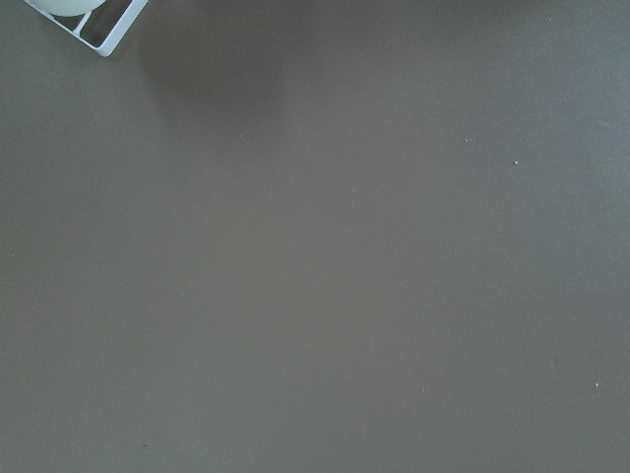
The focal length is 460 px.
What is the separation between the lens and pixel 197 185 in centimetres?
36.2

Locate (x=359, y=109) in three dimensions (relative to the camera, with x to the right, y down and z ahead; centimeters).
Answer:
(3.5, -10.1, 35.9)

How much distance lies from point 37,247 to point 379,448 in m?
0.31

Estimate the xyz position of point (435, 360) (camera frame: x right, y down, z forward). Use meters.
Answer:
(0.093, 0.093, 0.353)

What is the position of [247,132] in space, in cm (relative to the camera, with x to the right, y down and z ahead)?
(-5.4, -8.4, 36.1)

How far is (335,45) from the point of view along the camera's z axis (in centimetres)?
36.0

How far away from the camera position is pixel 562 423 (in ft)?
1.14

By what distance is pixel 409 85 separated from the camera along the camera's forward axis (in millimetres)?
358

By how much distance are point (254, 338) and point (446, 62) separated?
0.860 ft

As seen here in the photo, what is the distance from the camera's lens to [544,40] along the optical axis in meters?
0.35

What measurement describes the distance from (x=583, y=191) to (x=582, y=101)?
0.07 m

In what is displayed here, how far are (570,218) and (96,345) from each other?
1.255 ft

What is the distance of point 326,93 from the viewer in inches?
14.16

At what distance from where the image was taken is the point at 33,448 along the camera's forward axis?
36.3 cm

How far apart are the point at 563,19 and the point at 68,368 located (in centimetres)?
47.6

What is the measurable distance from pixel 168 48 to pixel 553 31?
30.2cm

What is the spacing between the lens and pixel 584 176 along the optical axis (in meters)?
0.35

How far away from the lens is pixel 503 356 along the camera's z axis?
351 mm
